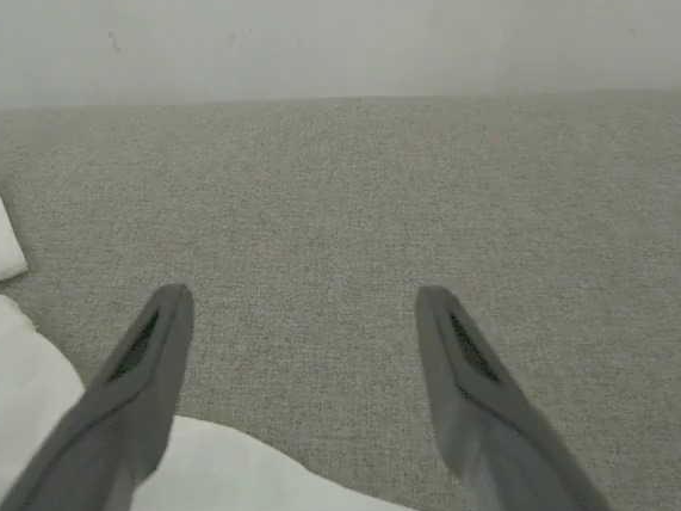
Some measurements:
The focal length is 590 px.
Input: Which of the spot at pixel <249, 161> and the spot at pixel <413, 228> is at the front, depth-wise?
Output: The spot at pixel <413, 228>
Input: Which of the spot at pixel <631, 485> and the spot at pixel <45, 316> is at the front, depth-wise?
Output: The spot at pixel <631, 485>
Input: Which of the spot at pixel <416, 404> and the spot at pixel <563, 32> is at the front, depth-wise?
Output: The spot at pixel <416, 404>
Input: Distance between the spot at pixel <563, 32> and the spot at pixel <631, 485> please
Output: 40.9 centimetres
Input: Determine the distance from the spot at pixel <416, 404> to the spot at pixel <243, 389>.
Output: 6.3 centimetres
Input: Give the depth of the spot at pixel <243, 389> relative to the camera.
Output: 21.8 centimetres
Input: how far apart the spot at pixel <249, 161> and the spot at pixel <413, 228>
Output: 10.9 centimetres
